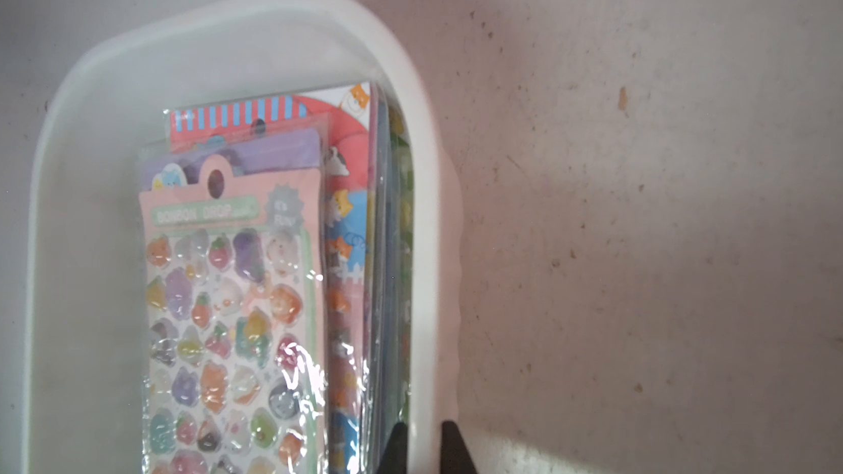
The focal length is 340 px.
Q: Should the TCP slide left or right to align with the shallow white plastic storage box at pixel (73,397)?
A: left
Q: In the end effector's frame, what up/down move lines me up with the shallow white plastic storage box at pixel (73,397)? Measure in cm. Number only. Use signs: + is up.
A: -3.2
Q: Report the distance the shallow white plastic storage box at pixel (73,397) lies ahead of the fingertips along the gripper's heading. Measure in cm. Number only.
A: 4.0
